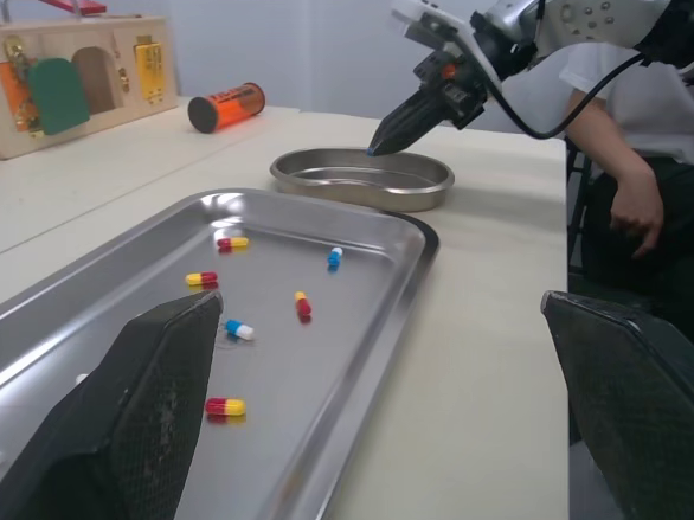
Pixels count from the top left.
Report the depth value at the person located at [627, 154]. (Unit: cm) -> The person located at [627, 154] sits about 86.5 cm away.
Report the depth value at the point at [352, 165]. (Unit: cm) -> The point at [352, 165] sits about 51.4 cm away.
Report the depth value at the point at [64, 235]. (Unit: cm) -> The point at [64, 235] sits about 37.8 cm away.
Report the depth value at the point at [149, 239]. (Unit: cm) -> The point at [149, 239] sits about 33.1 cm away.
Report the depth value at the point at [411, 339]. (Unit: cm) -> The point at [411, 339] sits about 27.1 cm away.
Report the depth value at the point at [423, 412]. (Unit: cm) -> The point at [423, 412] sits about 22.4 cm away.
